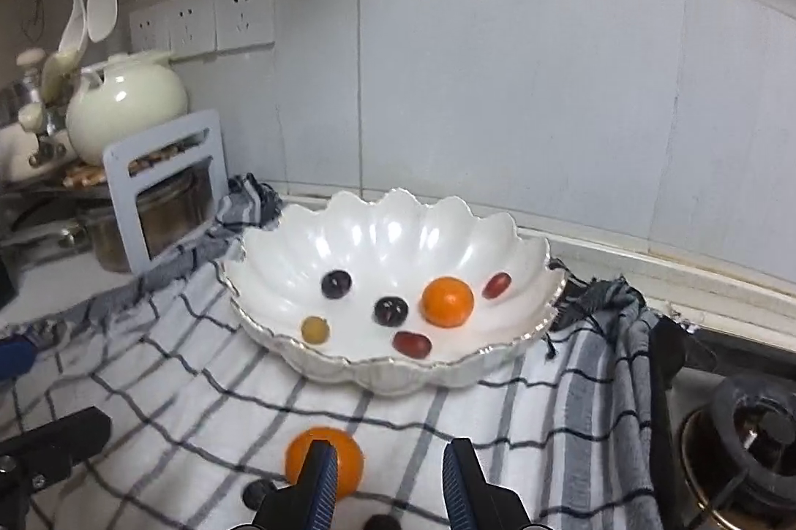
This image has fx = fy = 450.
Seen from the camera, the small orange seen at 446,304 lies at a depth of 36.9 centimetres.
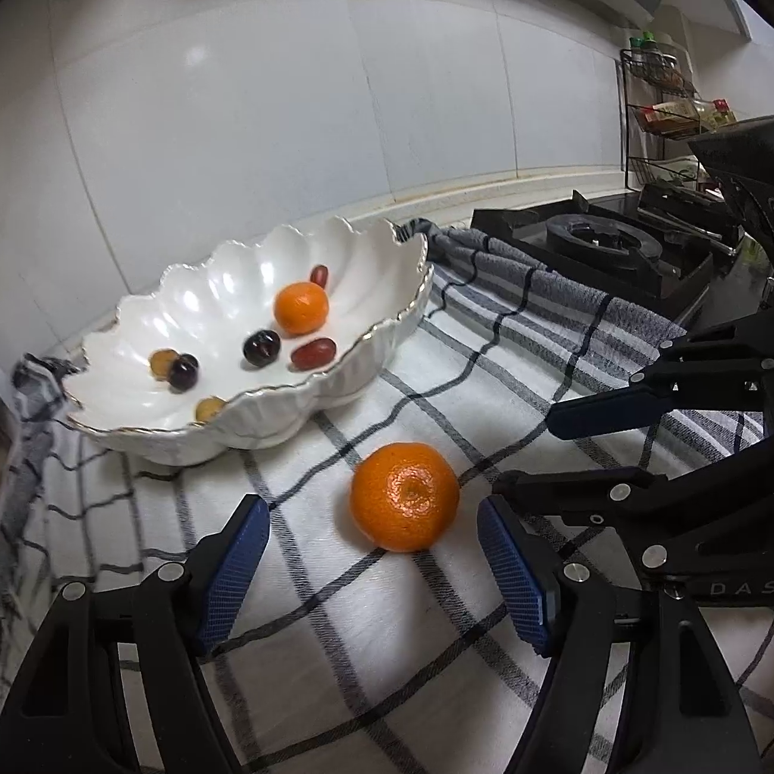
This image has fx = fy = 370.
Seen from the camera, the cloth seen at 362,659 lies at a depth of 12.0 centimetres.
